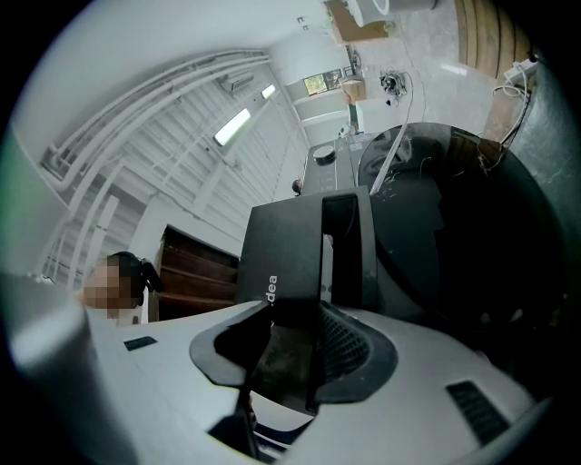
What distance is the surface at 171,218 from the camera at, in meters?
1.22 metres.
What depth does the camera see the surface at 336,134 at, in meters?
4.75 metres.
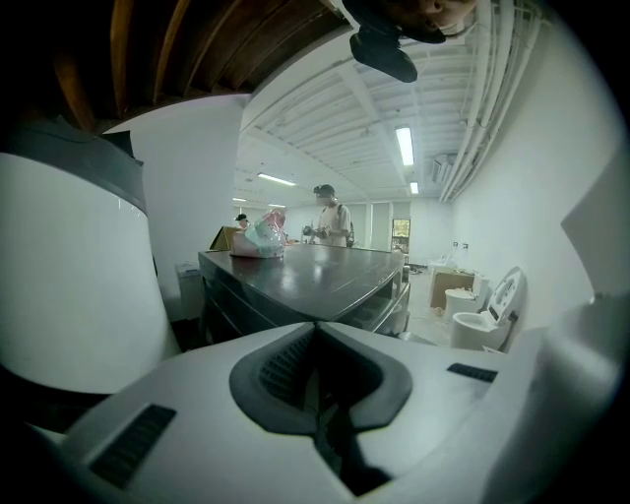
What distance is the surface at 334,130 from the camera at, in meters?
2.06 metres.
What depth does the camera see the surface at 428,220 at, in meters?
4.25 metres.
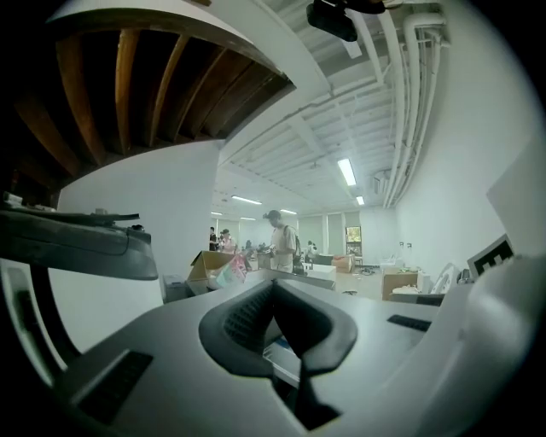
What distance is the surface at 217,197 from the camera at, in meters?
4.31 metres.
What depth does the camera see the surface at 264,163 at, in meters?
2.72 metres.
